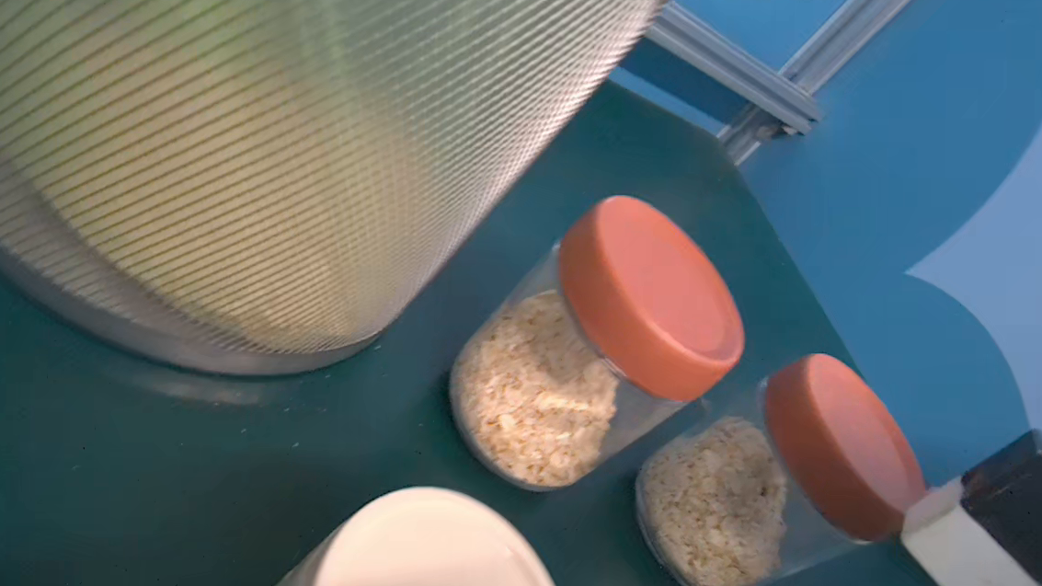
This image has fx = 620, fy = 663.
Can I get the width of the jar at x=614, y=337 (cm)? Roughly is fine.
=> 8 cm
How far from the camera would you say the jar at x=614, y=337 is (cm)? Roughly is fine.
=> 22 cm
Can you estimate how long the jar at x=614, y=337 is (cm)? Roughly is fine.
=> 12 cm
